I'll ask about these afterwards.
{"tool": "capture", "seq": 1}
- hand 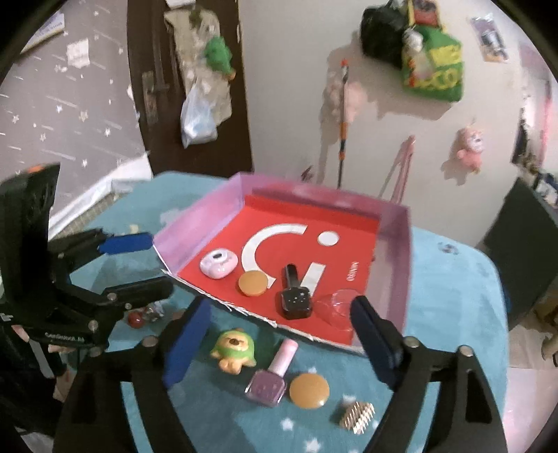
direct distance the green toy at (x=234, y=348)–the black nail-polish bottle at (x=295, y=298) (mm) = 91
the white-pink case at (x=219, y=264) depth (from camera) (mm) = 277
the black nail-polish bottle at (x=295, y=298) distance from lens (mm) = 241
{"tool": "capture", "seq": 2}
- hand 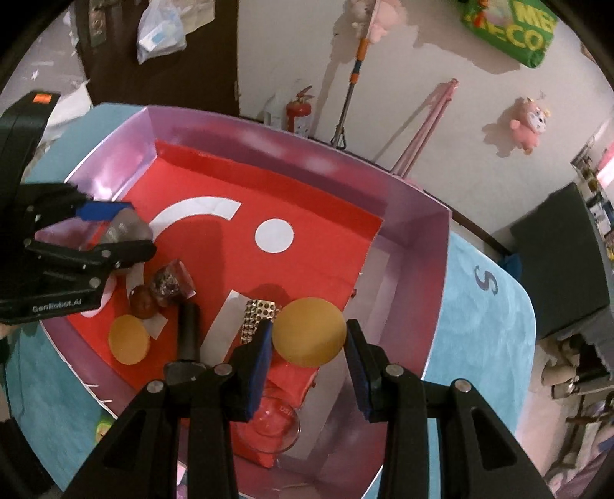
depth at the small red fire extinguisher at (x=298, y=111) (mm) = 990
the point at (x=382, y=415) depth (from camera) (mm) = 61
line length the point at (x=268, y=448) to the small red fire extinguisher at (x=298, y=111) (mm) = 1245
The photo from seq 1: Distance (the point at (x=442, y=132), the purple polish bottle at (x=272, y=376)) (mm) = 1304
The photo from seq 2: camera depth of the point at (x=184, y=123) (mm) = 176
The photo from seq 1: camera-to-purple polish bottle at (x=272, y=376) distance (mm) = 175
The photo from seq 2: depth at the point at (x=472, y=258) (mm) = 221
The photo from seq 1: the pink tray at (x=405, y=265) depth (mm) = 226
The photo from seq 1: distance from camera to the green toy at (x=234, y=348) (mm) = 186
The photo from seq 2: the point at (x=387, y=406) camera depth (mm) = 62
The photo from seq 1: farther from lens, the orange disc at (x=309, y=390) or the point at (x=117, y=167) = point at (x=117, y=167)
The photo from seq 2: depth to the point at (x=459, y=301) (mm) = 197
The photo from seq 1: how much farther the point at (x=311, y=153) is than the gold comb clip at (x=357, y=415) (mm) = 1162
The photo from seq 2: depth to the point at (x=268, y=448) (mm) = 129
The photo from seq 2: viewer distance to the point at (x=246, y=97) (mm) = 1120
